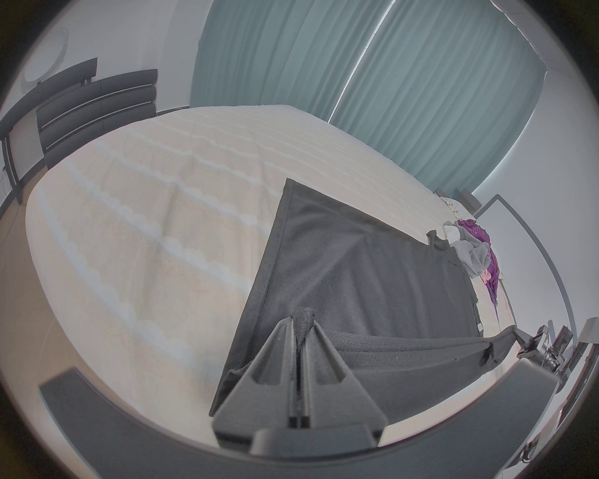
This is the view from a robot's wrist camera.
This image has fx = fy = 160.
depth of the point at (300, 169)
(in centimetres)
About 34.0cm.
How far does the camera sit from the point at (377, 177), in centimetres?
About 54.6cm.
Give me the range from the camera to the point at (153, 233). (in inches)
About 5.2in.
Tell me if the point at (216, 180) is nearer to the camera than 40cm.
Yes.
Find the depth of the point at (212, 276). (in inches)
About 5.4in.
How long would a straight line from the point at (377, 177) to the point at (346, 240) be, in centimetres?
About 44.4cm.
